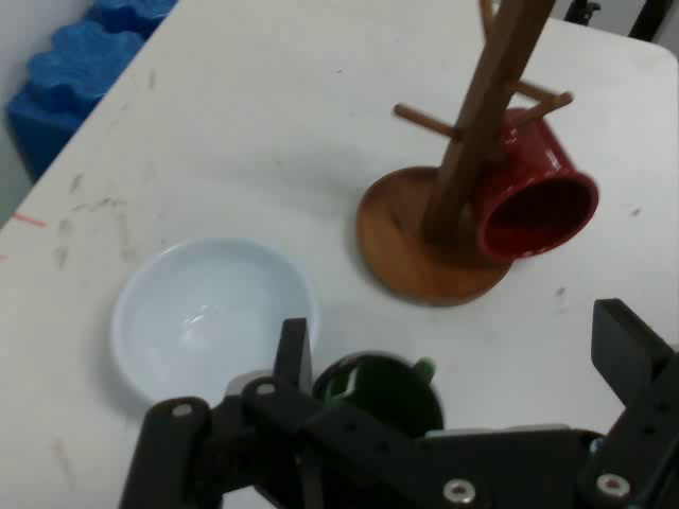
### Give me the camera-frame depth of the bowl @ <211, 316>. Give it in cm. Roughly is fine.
Around 52 cm.

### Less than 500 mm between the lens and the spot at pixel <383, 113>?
No.

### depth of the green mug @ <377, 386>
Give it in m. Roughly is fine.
The green mug @ <377, 386> sits about 0.43 m away.

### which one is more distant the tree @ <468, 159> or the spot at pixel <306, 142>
Looks like the spot at pixel <306, 142>.

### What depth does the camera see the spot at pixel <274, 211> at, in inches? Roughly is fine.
Around 24 in.

